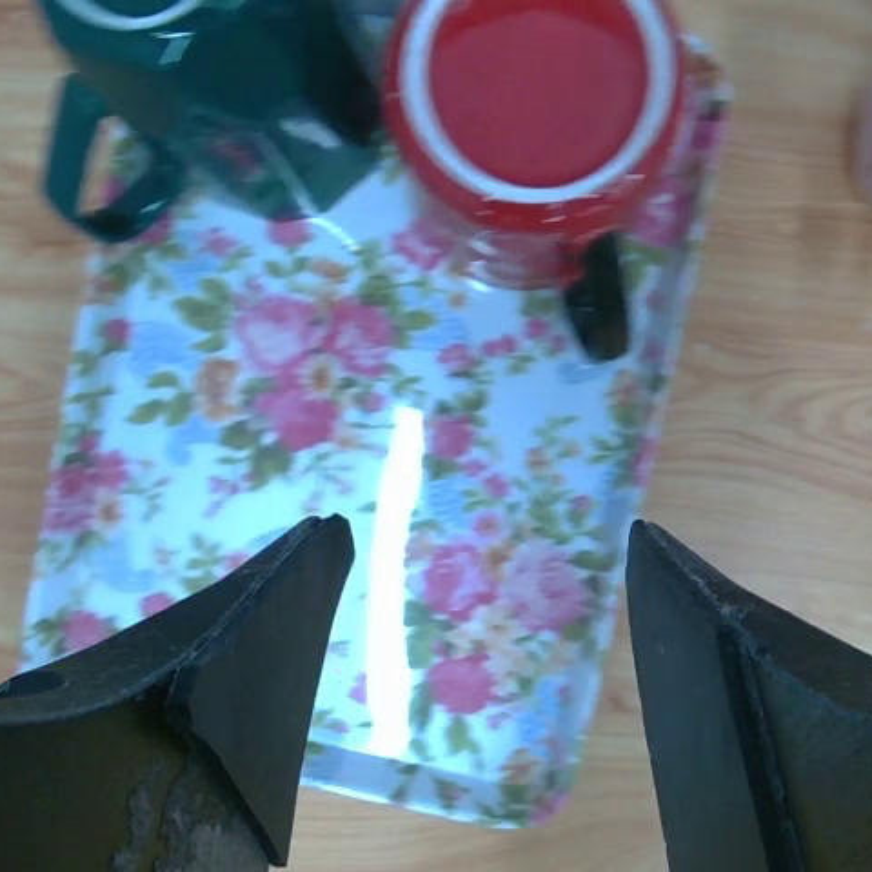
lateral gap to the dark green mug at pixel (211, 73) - 6.8 cm left
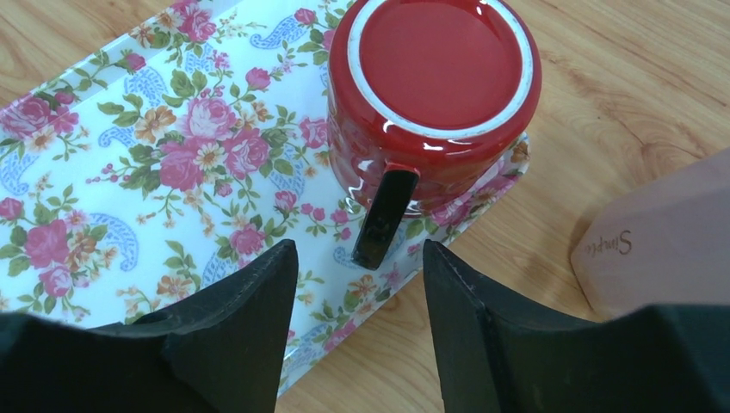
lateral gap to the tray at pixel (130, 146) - 12.8 cm left
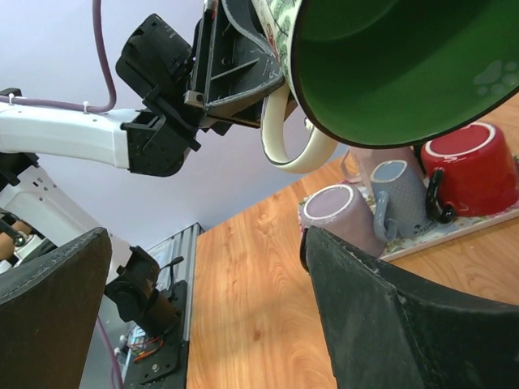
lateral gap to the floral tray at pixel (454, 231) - 29.0 cm right
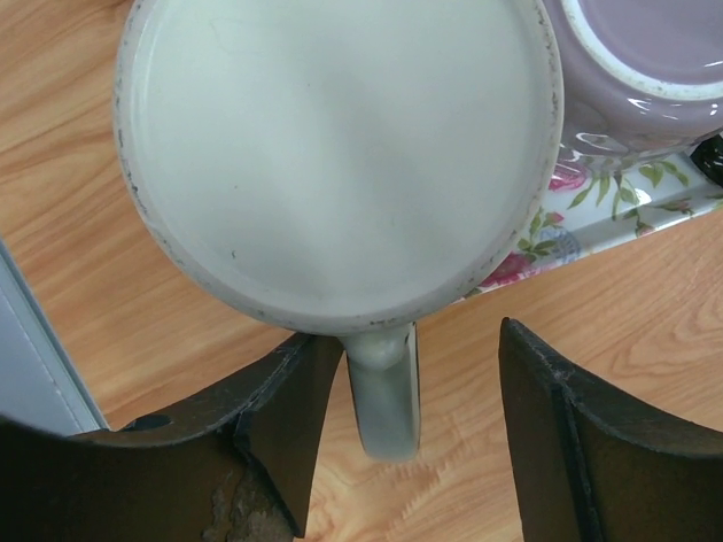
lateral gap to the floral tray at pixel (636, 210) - 9.3 cm right
